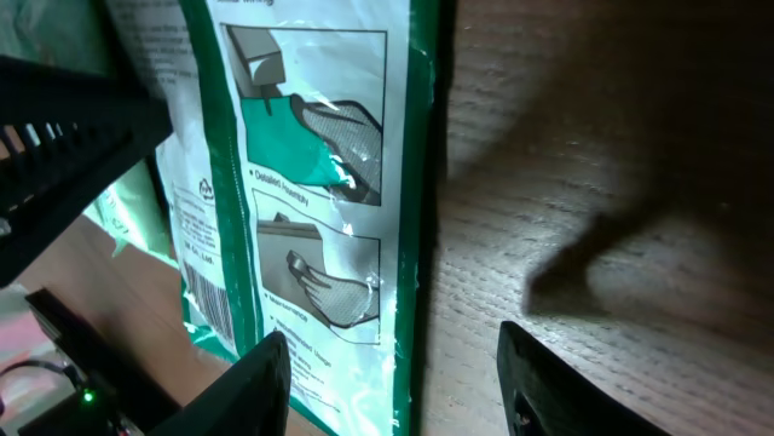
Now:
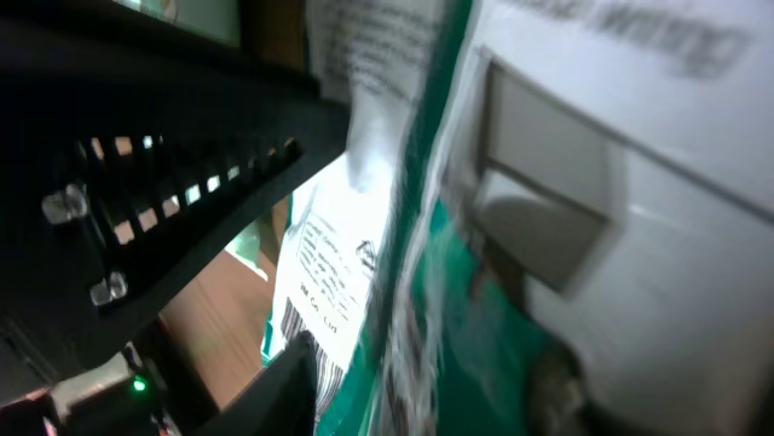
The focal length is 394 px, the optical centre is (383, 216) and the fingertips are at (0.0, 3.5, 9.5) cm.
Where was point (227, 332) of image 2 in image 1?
[163, 324]
